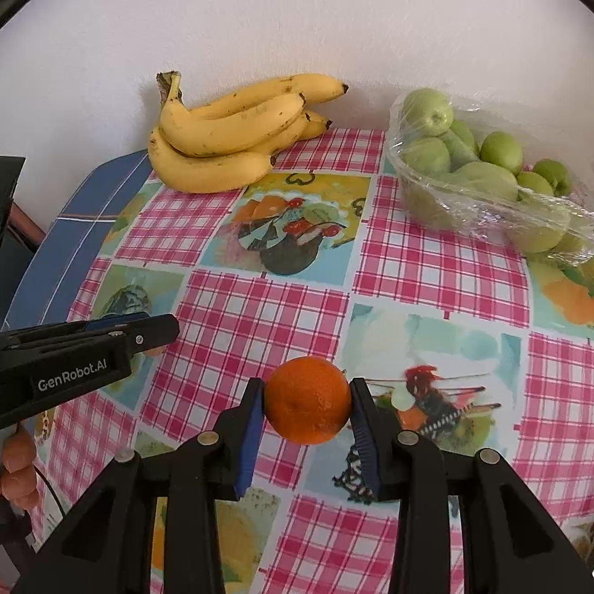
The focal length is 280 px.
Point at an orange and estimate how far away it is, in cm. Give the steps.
Pixel: (306, 392)
Endpoints: (263, 400), (350, 400)
Size in the image = 350 − 263 = 87 px
Physical size ≈ 3.4 cm
Distance from the camera = focal length × physical size / size in the image = 280 × 3.4 / 87 = 10.9 cm
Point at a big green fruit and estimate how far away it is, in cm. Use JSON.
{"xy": [428, 114], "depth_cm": 15.3}
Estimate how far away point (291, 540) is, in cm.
12.2
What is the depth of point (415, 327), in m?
0.156
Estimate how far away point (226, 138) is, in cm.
19.9
